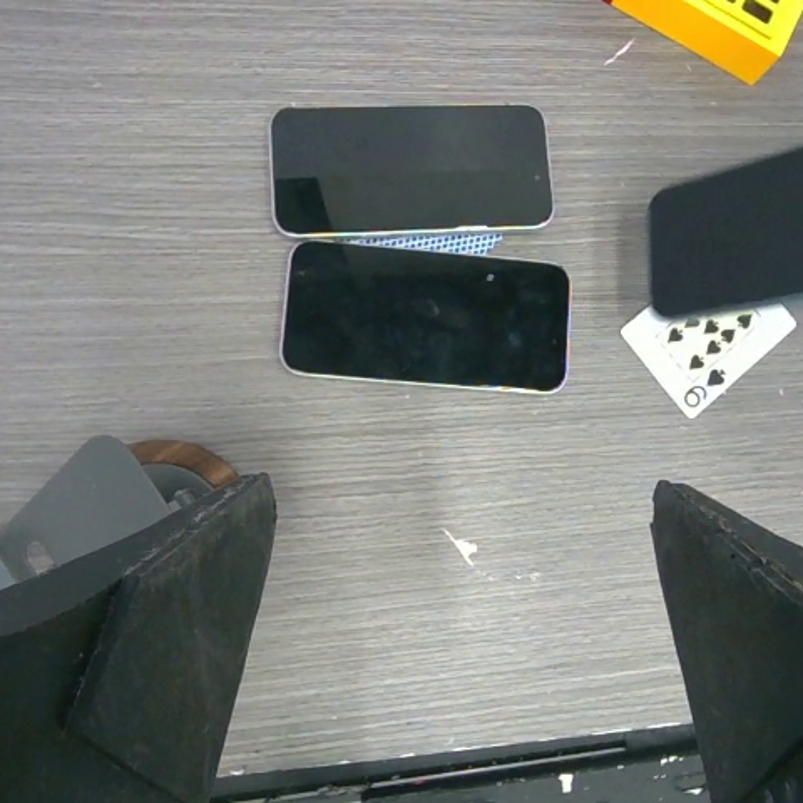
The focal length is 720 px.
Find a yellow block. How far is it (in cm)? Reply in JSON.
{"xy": [736, 32], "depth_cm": 39.2}
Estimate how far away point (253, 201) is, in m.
0.372
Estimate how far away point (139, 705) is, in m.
0.090
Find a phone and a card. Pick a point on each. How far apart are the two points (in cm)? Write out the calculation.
Phone: at (382, 168), depth ~ 37.7 cm
Card: at (696, 350), depth ~ 40.0 cm
Offset across the image ~ 19.5 cm
Depth offset = 40.0 - 37.7 = 2.3 cm
Total distance = sqrt(offset across the image**2 + depth offset**2) = sqrt(19.5**2 + 2.3**2) = 19.6 cm
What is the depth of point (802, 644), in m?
0.082
